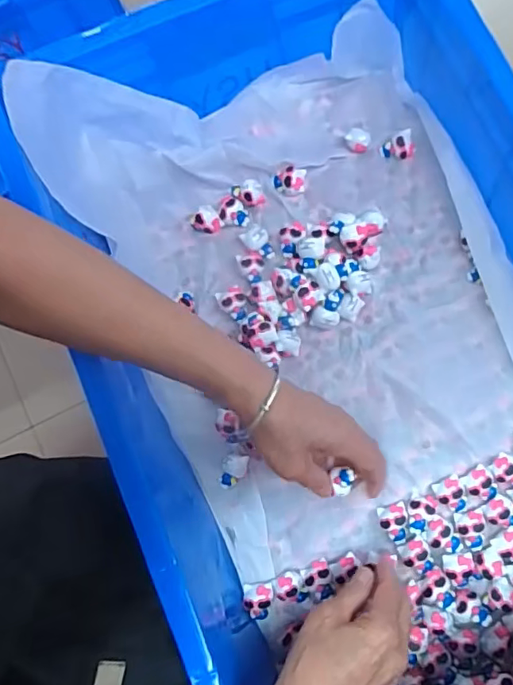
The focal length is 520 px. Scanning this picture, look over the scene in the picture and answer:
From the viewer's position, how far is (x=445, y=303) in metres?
0.484

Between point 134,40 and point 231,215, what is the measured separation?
0.156 m

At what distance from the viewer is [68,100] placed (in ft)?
1.665

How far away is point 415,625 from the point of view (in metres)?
0.389

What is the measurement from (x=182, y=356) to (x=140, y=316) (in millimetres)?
35

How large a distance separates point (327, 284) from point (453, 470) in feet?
0.676

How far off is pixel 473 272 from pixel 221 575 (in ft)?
1.203

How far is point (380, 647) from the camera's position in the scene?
296 mm

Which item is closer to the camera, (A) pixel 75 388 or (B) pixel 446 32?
(B) pixel 446 32

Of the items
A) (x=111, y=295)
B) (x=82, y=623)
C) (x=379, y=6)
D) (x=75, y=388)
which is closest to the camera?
(x=111, y=295)

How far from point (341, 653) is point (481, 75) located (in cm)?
46.1

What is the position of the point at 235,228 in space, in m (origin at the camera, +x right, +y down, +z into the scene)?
(-0.009, -0.106, 0.550)

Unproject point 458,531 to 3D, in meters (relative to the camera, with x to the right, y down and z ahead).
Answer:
(0.178, 0.165, 0.404)

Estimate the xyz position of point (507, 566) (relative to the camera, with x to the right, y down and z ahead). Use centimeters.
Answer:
(21.6, 19.2, 38.5)

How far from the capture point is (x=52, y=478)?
436 millimetres

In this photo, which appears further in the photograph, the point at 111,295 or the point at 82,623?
the point at 82,623

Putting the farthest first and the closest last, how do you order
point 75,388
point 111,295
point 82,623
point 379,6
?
point 75,388 > point 379,6 > point 82,623 > point 111,295

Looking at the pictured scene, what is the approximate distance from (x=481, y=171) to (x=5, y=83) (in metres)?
0.401

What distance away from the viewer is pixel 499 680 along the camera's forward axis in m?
0.358

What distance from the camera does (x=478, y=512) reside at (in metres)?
0.410

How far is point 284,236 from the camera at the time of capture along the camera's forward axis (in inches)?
20.65

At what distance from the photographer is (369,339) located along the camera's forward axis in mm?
494

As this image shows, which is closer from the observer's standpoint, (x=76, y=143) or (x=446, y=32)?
(x=446, y=32)
